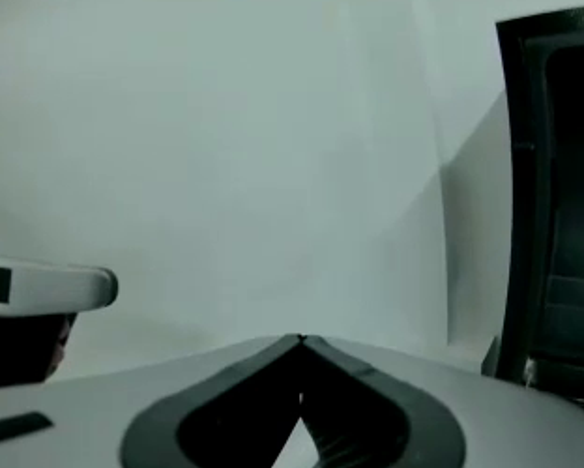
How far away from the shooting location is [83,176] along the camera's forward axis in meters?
0.283

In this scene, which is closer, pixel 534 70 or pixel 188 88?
pixel 534 70

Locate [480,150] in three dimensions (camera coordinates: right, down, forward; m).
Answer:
(0.396, -0.169, 0.507)

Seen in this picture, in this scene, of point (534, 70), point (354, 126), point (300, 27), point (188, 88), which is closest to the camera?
point (534, 70)

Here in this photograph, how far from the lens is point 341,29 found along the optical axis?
1.702ft

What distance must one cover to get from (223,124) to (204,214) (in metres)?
0.134

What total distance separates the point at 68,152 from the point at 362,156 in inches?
21.43

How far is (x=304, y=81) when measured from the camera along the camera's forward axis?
0.472m

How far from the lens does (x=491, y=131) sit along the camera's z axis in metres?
0.474

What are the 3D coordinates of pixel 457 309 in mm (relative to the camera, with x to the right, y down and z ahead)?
(444, 214, 692)

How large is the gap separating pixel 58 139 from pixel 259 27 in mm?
345

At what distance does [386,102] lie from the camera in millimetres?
553

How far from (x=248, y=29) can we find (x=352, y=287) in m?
0.557

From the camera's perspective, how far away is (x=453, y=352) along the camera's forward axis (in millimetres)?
673

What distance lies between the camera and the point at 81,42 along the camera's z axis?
24.6cm

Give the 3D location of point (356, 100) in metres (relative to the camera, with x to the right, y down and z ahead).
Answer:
(0.143, -0.297, 0.575)

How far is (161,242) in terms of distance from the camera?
14.08 inches

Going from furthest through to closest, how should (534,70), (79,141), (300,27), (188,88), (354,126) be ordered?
(354,126) → (300,27) → (188,88) → (79,141) → (534,70)

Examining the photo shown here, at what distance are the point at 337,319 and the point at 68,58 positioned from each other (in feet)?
2.118

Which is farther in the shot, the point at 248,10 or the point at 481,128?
the point at 481,128

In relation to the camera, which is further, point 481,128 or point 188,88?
point 481,128

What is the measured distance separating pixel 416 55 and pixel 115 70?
1.734 ft

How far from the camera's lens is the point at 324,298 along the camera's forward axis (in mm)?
579
